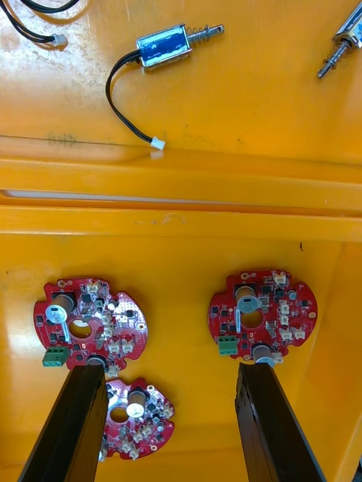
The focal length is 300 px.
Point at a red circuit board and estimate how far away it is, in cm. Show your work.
Location: (298, 309)
Endpoints: (208, 312), (316, 317)
Size in pixels = √((316 - 208)² + (317 - 312)²) = 108 px
Real size ≈ 9.1 cm
Distance = focal length × real size / size in pixels = 300 × 9.1 / 108 = 25.3 cm
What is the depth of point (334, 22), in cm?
18.5
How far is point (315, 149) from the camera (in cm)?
21.3
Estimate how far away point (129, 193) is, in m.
0.145
